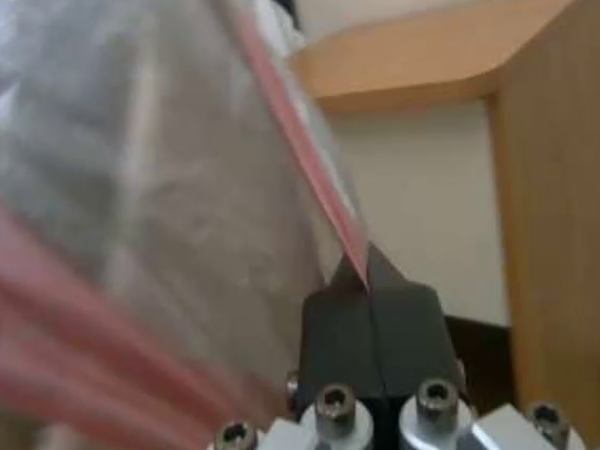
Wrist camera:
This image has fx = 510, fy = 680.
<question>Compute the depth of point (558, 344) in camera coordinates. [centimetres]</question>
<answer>roughly 49.5 cm</answer>
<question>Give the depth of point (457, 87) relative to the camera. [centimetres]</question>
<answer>roughly 36.0 cm</answer>
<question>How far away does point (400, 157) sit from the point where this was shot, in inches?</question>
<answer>roughly 17.2 in</answer>
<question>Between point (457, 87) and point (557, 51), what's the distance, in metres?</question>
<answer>roughly 0.159 m</answer>
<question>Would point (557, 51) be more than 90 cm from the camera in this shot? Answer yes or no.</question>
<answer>no</answer>
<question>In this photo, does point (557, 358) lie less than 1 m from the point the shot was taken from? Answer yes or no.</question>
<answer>yes</answer>
